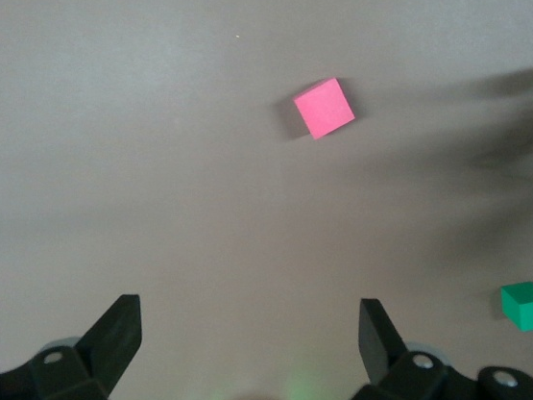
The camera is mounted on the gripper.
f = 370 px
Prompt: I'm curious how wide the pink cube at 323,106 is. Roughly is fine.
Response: 6 cm.

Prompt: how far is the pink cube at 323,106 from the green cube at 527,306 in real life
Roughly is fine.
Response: 44 cm.

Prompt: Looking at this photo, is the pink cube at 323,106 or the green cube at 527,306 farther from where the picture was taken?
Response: The green cube.

